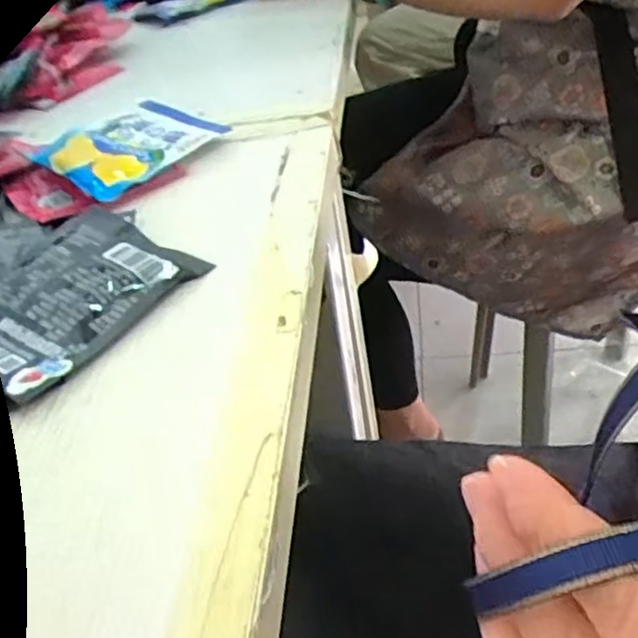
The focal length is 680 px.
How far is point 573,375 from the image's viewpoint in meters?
1.19

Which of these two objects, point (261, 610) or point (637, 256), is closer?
point (261, 610)

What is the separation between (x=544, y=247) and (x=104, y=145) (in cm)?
47.1

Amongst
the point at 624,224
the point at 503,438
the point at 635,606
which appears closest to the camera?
the point at 635,606

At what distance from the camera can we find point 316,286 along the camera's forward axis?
30.7 cm

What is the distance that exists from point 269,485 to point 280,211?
0.559ft

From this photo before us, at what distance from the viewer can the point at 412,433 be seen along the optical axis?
3.536 feet

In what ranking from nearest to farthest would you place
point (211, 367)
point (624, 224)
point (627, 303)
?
point (211, 367)
point (624, 224)
point (627, 303)

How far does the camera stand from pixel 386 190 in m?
0.77

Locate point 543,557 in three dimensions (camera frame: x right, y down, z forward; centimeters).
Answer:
(4.8, 5.1, 14.7)

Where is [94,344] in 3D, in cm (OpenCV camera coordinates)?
(-9.1, 1.1, 27.9)

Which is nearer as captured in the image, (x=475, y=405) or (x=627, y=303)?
(x=627, y=303)

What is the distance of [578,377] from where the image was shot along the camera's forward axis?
3.915 feet

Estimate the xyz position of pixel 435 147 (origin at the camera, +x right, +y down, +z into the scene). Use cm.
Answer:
(13.1, -19.3, 76.8)

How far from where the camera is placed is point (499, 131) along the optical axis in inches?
28.46

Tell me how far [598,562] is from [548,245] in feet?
1.99

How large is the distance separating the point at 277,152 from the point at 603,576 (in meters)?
0.32

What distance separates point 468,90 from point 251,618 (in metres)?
0.69

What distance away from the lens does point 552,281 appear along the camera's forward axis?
2.492ft

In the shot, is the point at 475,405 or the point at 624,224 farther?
the point at 475,405

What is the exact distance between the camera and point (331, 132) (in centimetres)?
42.0

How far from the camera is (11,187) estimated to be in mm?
409

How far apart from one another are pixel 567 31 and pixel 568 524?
0.64 meters
